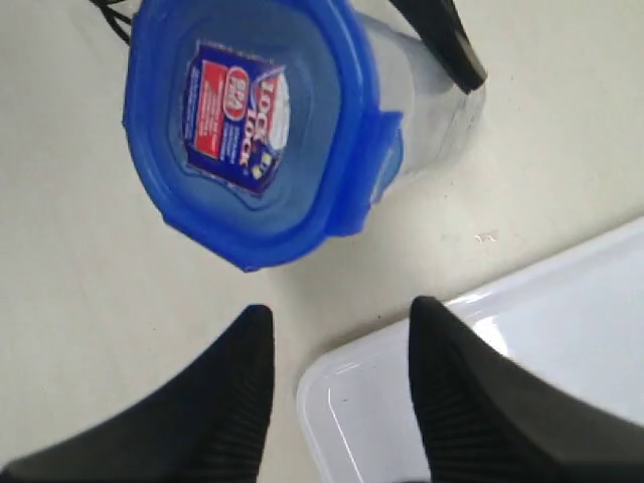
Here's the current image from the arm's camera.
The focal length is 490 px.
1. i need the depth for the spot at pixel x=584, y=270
It's about 11.0 inches away.
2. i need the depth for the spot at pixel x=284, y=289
It's about 12.0 inches away.
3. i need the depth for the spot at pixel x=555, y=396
It's about 2.9 inches away.
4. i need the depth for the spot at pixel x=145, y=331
It's about 12.4 inches away.
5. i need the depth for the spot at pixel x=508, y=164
It's about 11.4 inches away.
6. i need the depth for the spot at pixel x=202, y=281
It's about 12.3 inches away.
